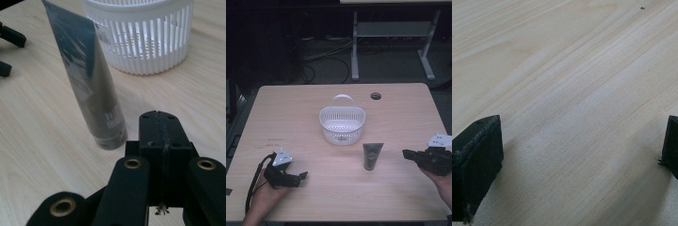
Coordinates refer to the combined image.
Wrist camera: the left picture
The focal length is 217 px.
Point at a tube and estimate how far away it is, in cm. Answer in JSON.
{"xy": [89, 77], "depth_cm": 16.5}
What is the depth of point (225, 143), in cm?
22.1
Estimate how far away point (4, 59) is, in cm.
38.0
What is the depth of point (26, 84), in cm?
32.7
